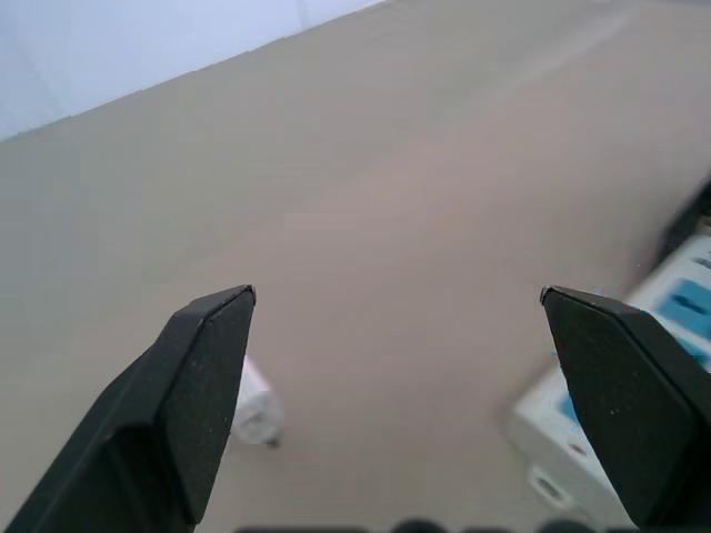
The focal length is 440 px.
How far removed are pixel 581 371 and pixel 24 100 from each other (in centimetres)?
63.9

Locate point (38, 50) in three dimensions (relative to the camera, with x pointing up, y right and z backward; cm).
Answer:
(24.9, -36.0, -49.4)

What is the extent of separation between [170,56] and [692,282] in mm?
629

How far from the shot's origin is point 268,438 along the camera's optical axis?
22.1 centimetres

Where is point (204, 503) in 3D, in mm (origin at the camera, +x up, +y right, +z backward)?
(-39, -25, -72)

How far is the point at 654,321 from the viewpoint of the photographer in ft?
0.24

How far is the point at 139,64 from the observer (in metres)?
0.57

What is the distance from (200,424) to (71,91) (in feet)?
2.01

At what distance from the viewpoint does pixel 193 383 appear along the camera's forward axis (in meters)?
0.07

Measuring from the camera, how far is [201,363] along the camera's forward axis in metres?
0.07

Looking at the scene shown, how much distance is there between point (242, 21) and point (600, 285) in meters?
0.60

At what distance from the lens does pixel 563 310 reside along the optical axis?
0.09m

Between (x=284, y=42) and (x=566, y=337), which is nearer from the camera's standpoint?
(x=566, y=337)

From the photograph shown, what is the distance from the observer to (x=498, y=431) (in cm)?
21.5

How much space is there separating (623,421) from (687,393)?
0.01 metres

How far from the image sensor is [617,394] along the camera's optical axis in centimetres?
7.4

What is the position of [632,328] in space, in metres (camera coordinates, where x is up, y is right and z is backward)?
(-0.010, 0.046, -0.073)

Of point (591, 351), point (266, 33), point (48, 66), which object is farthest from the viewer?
point (266, 33)

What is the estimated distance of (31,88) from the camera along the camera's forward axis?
0.51m

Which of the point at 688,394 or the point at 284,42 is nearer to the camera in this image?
the point at 688,394

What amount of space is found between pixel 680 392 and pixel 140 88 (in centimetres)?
66.8

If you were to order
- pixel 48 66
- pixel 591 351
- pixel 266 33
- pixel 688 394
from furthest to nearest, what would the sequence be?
pixel 266 33 → pixel 48 66 → pixel 591 351 → pixel 688 394
